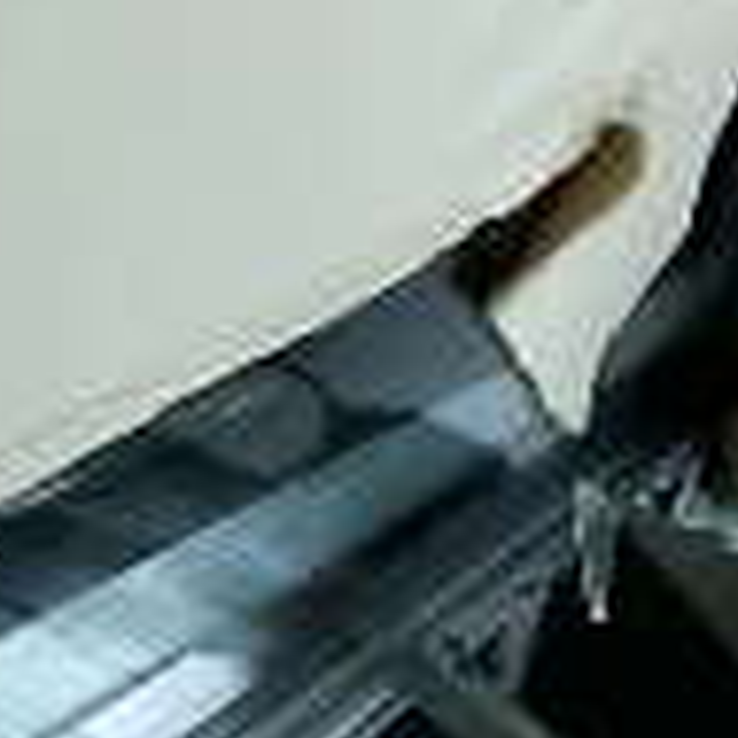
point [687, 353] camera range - 90.5 centimeters
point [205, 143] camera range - 41.2 centimeters
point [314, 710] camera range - 60.4 centimeters
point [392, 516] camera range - 63.6 centimeters
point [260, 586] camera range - 56.2 centimeters
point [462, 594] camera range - 69.2 centimeters
